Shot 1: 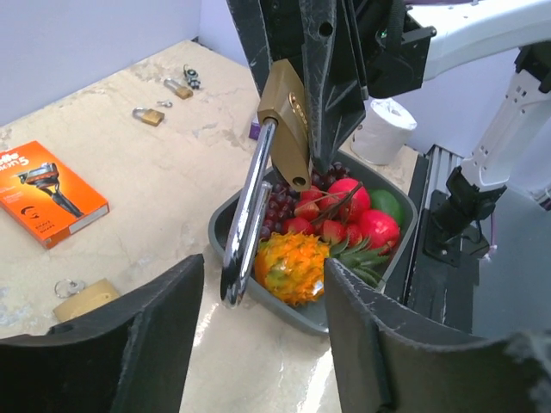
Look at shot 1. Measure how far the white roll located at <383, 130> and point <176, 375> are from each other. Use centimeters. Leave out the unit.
69.1
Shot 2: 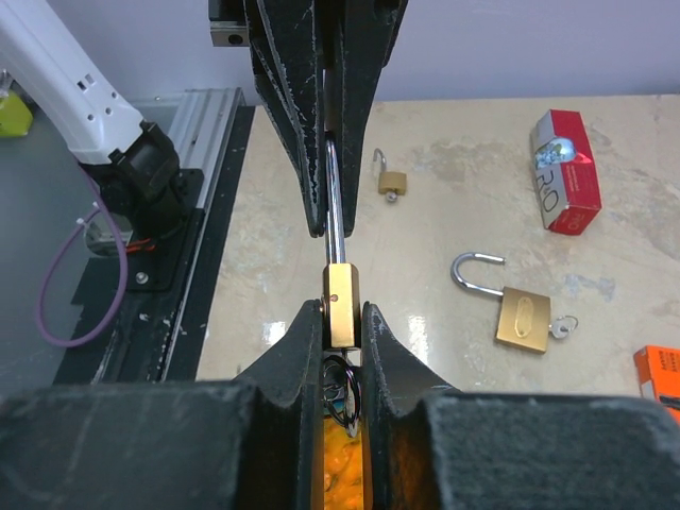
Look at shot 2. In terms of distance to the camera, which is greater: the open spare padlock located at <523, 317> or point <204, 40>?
point <204, 40>
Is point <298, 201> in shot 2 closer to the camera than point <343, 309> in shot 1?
Nope
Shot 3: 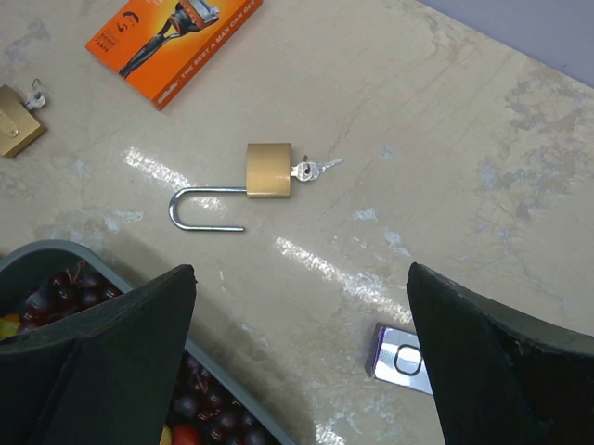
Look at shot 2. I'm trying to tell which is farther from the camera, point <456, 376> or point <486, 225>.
point <486, 225>
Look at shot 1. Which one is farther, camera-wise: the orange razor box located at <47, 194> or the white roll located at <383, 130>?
white roll
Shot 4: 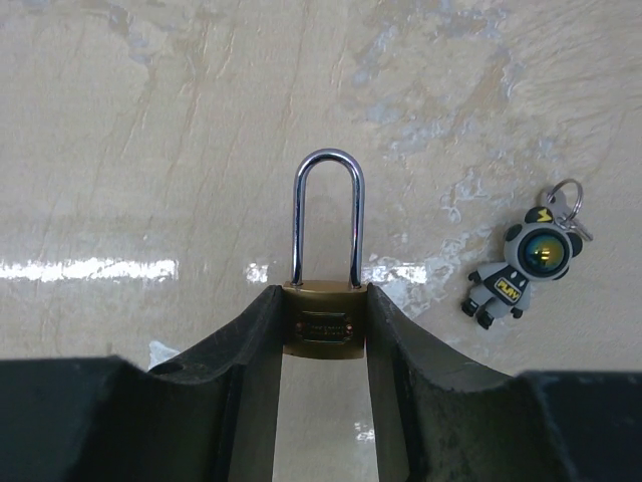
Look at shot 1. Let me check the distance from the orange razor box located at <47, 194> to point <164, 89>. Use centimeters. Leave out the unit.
37.2
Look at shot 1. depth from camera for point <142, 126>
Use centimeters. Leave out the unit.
65.6
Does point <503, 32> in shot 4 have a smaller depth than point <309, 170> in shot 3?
Yep
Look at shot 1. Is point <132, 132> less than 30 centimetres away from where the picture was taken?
Nope
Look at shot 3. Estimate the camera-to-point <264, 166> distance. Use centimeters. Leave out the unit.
37.1
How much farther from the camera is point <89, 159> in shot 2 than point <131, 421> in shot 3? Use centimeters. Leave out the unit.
31.2
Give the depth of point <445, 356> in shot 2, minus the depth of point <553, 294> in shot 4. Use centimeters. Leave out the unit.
24.8
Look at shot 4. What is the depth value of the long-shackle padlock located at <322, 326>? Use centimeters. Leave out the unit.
13.9
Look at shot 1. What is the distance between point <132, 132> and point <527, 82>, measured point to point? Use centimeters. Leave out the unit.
63.8
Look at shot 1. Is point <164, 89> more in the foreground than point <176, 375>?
Nope
